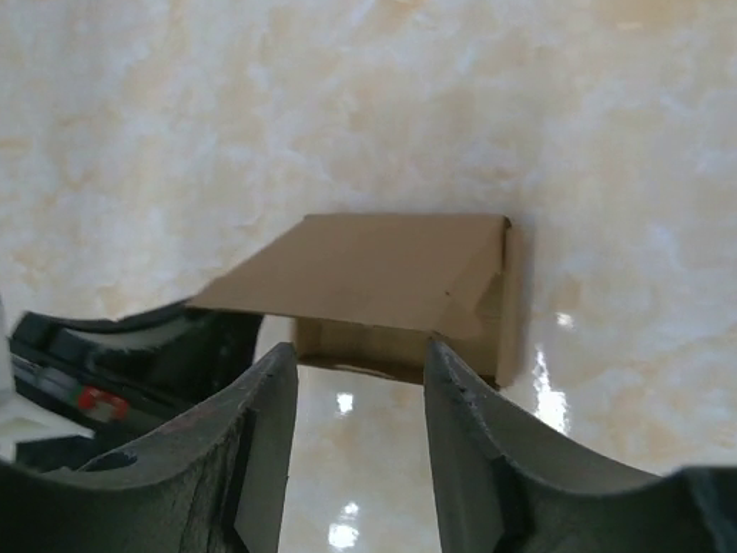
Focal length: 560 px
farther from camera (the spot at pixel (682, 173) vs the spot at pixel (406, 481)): the spot at pixel (406, 481)
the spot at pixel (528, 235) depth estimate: 30.4 centimetres
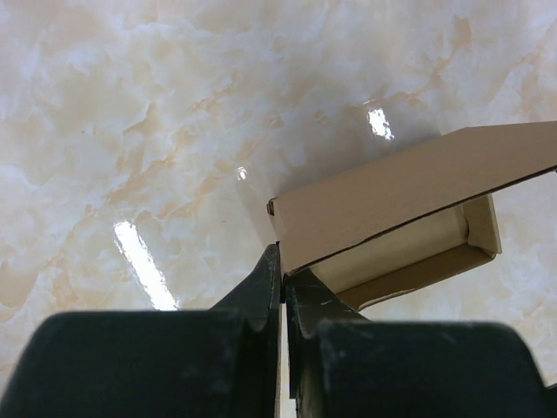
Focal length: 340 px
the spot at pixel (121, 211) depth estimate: 22.8 centimetres
